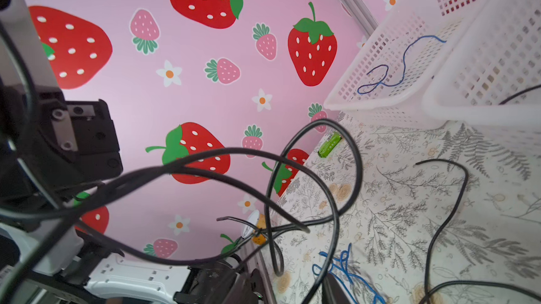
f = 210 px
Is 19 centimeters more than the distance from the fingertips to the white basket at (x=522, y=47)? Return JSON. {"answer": false}
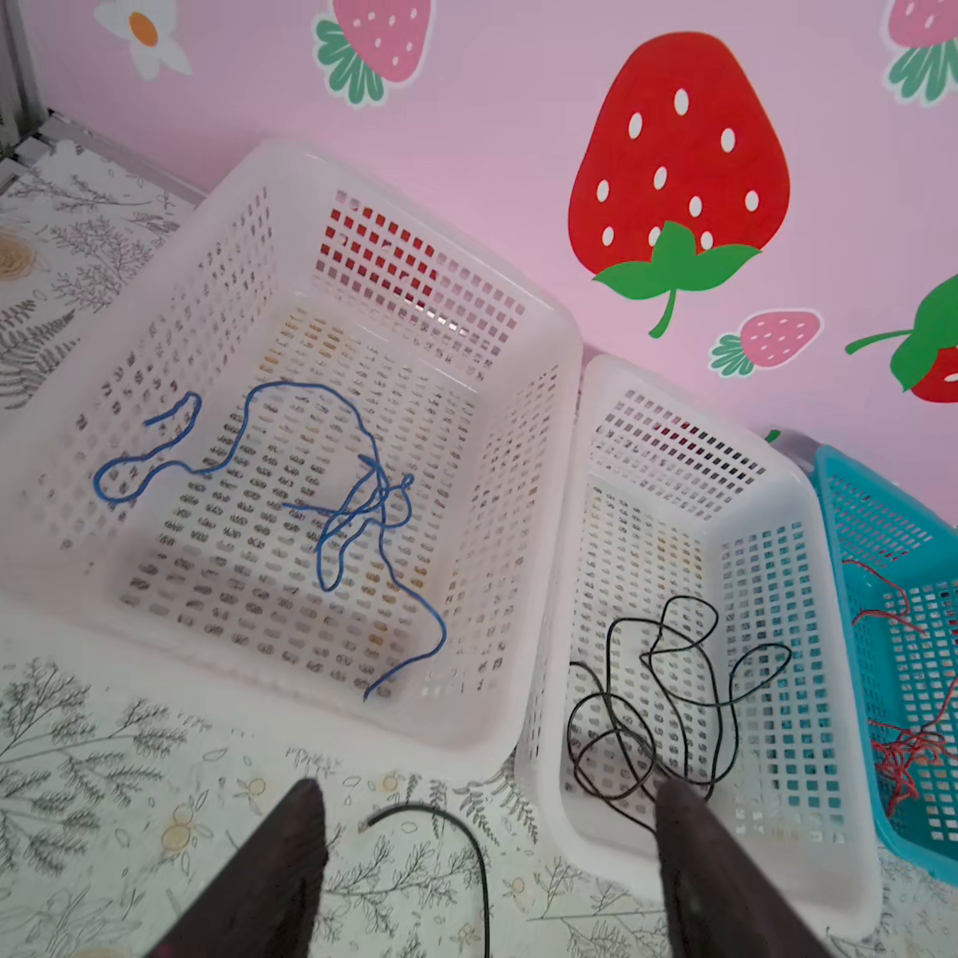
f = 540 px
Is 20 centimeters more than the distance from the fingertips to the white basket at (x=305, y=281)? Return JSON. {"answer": false}
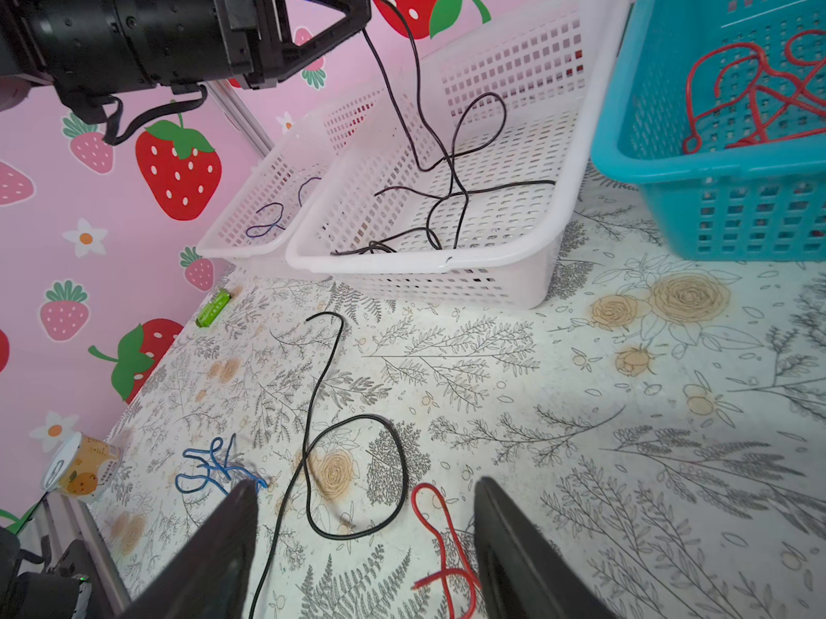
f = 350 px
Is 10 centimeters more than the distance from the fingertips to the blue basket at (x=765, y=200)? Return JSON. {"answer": false}
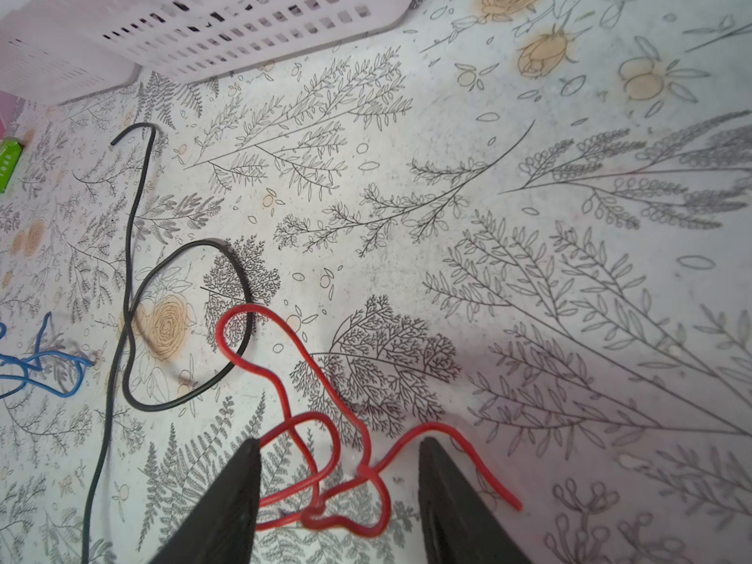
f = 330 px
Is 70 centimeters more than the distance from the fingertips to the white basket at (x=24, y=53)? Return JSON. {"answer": true}
